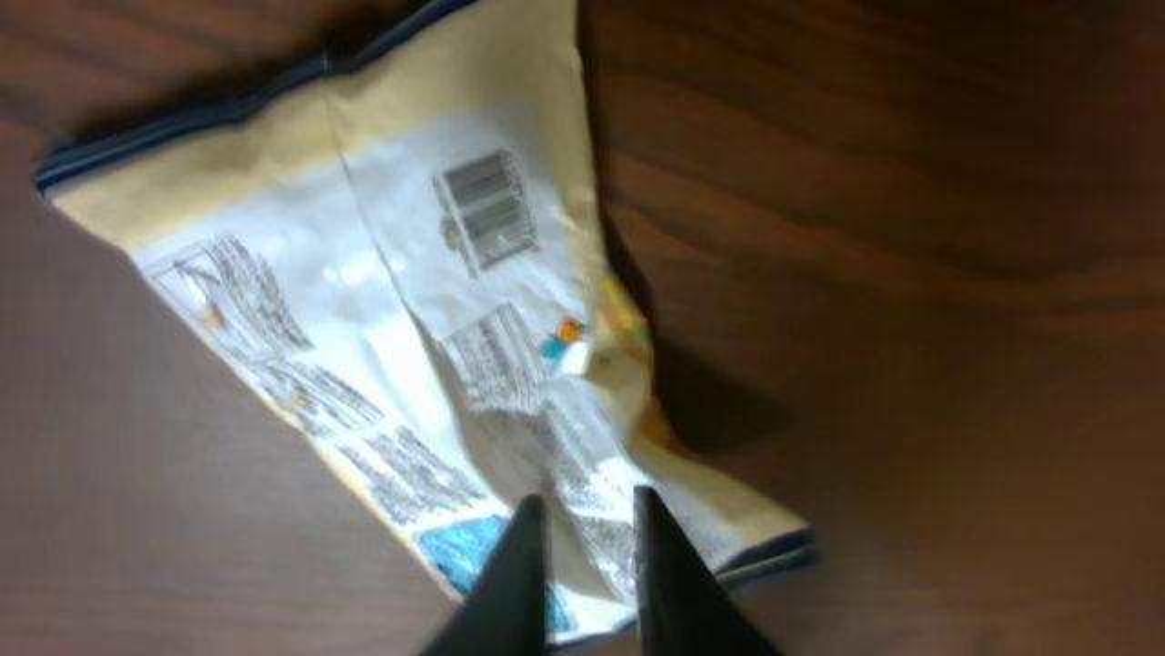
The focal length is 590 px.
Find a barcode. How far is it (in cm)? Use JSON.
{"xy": [483, 181], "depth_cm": 16.1}
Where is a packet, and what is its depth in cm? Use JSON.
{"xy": [350, 212], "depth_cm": 15.6}
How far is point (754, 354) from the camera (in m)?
0.226
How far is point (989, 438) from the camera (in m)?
0.276
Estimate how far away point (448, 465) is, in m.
0.192
